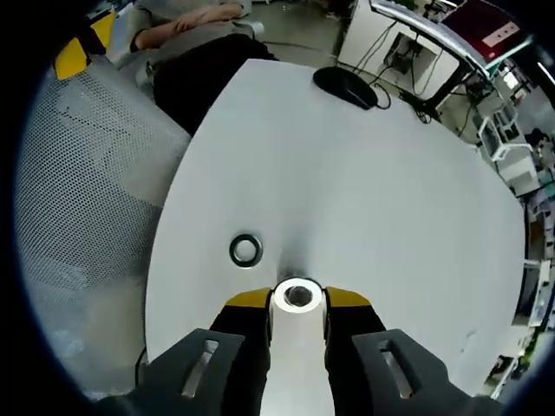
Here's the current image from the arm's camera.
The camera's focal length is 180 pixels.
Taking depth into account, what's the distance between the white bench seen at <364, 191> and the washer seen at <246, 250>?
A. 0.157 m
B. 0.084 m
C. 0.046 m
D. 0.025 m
A
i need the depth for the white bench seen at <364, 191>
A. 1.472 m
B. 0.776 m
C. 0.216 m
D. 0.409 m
C
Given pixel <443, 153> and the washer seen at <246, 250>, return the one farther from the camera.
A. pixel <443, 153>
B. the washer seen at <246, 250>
A
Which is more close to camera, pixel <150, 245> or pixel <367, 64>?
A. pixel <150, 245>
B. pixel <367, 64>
A
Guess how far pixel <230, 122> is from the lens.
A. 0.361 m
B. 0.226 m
B
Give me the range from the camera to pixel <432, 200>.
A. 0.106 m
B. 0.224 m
B
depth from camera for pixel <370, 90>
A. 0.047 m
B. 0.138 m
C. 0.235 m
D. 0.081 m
C
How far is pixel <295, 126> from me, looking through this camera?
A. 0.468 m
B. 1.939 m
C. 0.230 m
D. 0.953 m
C
